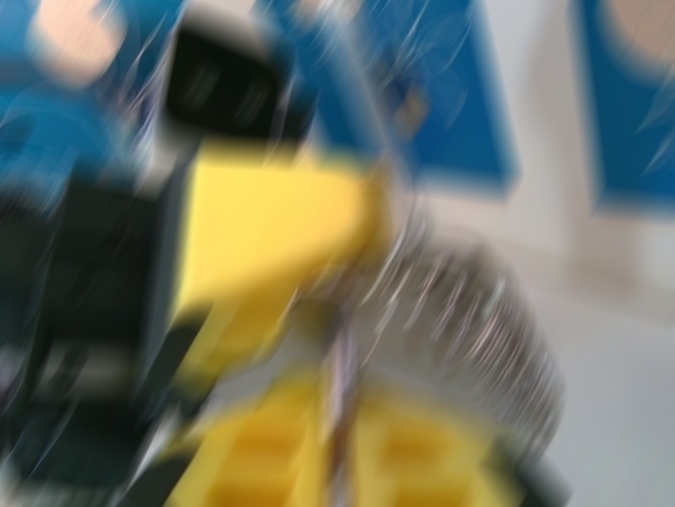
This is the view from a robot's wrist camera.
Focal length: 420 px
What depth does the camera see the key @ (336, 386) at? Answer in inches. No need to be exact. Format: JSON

{"answer_in": 3}

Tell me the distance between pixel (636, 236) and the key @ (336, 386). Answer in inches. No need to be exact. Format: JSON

{"answer_in": 22}

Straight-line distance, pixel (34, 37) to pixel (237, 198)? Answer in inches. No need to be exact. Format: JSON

{"answer_in": 26}

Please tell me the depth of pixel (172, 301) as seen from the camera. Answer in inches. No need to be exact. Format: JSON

{"answer_in": 3}

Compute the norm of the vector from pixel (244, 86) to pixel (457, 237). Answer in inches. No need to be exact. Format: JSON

{"answer_in": 28}

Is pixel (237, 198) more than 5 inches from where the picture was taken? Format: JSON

{"answer": false}

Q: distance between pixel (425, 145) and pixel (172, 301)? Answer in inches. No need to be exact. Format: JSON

{"answer_in": 28}

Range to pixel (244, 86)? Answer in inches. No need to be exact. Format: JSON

{"answer_in": 6}

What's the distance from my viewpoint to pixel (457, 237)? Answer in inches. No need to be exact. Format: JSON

{"answer_in": 32}

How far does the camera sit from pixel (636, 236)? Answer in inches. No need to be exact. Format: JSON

{"answer_in": 19}

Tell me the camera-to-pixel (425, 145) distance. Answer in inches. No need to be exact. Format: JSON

{"answer_in": 29}

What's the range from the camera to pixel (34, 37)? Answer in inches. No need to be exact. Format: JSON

{"answer_in": 21}

